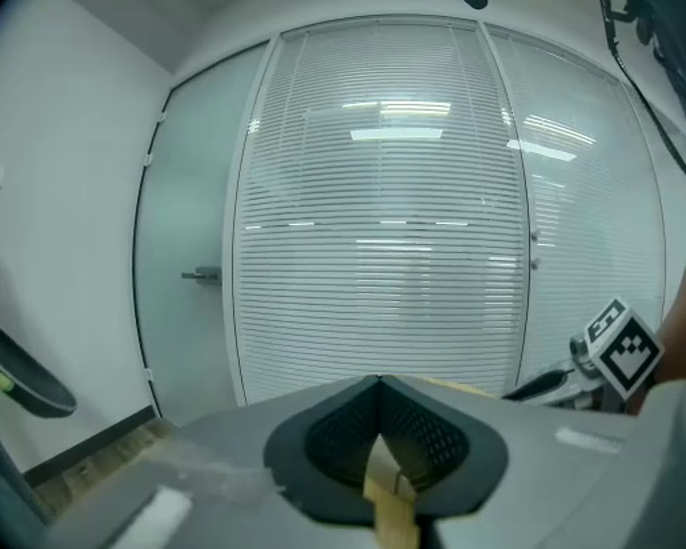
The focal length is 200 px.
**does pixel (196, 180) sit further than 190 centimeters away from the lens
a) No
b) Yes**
a

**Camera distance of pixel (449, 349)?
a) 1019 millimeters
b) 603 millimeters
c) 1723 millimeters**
b

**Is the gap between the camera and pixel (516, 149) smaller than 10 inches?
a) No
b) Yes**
a

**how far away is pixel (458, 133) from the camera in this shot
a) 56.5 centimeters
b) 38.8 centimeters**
a

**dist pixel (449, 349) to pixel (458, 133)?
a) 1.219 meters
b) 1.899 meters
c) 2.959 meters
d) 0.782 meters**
d

